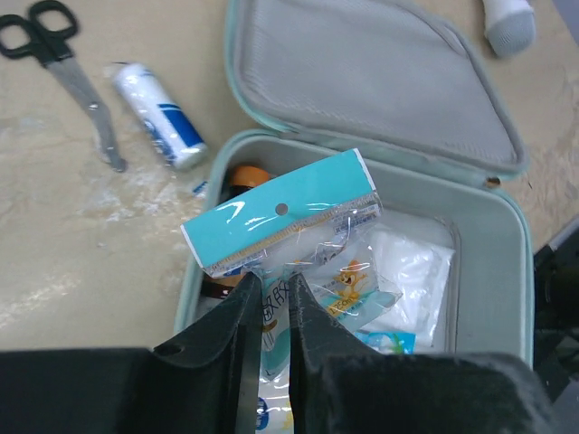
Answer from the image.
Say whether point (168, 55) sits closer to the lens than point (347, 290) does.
No.

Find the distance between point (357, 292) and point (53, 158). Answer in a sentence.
The real-world distance between point (357, 292) and point (53, 158) is approximately 251 mm.

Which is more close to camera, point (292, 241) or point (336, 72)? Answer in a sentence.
Between point (336, 72) and point (292, 241), the nearer to the camera turns out to be point (292, 241).

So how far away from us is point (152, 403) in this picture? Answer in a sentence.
The distance from the camera to point (152, 403) is 38 mm.

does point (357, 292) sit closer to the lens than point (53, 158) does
Yes.

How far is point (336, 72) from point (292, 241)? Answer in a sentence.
Between point (336, 72) and point (292, 241), the distance is 178 mm.

